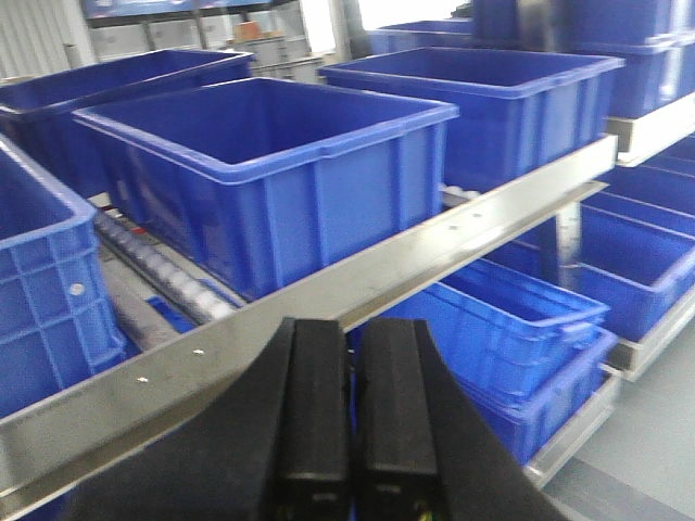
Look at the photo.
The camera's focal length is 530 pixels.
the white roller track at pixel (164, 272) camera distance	73.3 centimeters
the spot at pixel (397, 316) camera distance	109.2 centimeters
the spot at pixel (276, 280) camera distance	60.3 centimeters
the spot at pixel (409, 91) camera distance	97.0 centimeters
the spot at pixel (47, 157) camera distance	95.9 centimeters
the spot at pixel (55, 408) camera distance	47.7 centimeters
